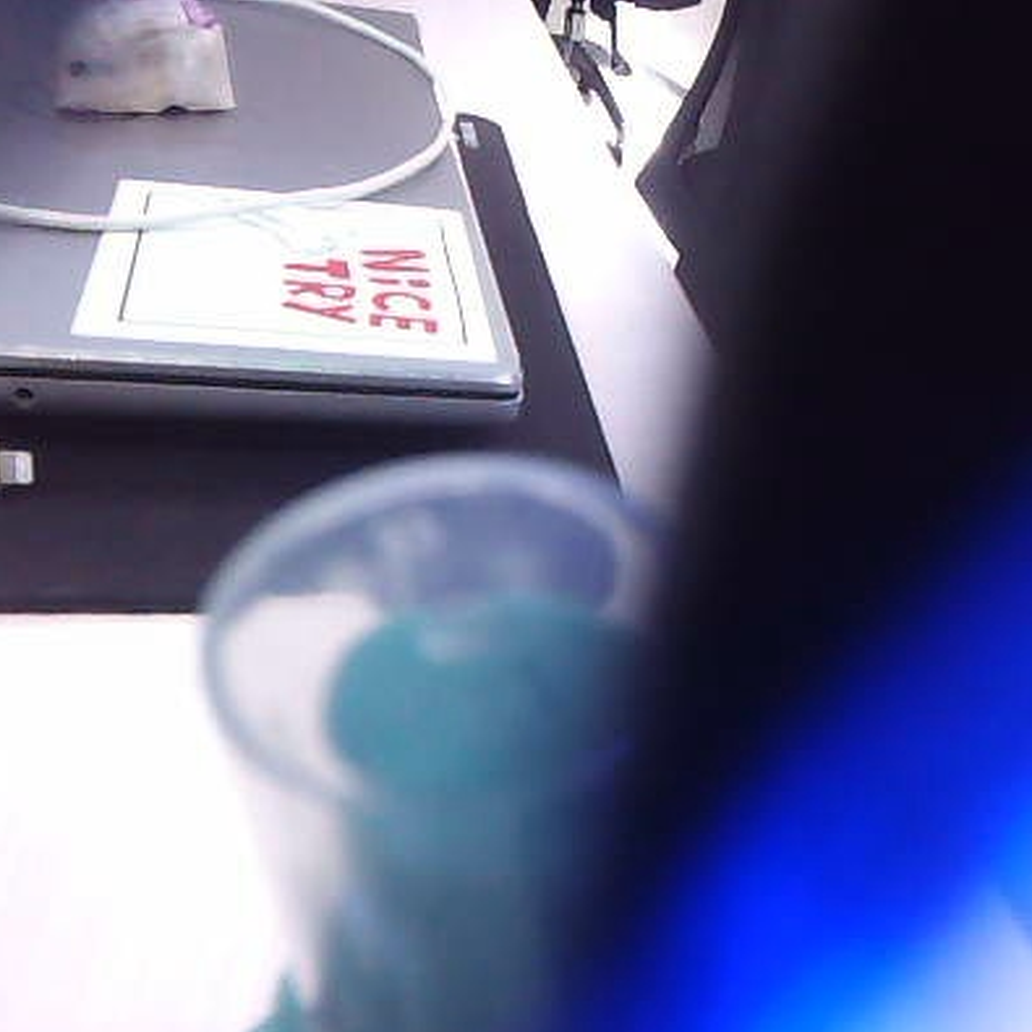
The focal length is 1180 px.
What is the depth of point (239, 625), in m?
0.220
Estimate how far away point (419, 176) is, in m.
0.351
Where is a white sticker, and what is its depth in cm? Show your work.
Pixel: (356, 278)
Opposite edges: (93, 264), (479, 285)
Apparent size = √((479 - 93)² + (285 - 264)²) = 387 px
Physical size ≈ 8.9 cm
Depth = focal length · physical size / apparent size = 1180 · 8.9 / 387 = 27.1 cm
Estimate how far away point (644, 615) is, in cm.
24.0
